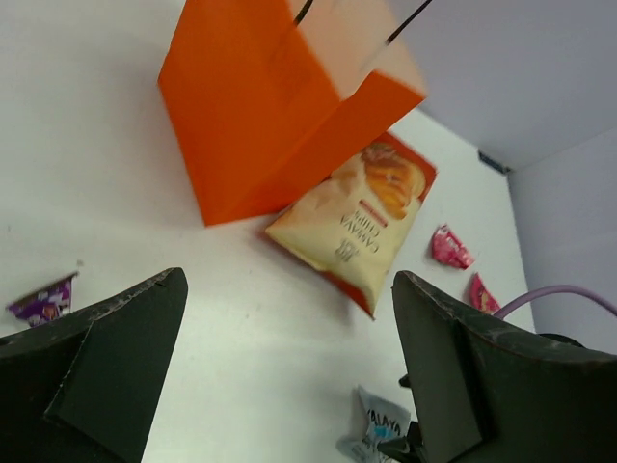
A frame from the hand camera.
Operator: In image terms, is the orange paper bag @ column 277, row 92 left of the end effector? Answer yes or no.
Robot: yes
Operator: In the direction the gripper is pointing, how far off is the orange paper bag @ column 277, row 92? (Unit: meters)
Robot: Approximately 0.192 meters.
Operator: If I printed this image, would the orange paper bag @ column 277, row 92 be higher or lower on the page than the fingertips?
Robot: The orange paper bag @ column 277, row 92 is higher in the image.
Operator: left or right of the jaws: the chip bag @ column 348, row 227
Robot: Right, judging by the image.
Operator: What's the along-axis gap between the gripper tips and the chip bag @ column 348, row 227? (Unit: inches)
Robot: The chip bag @ column 348, row 227 is 9.0 inches ahead.
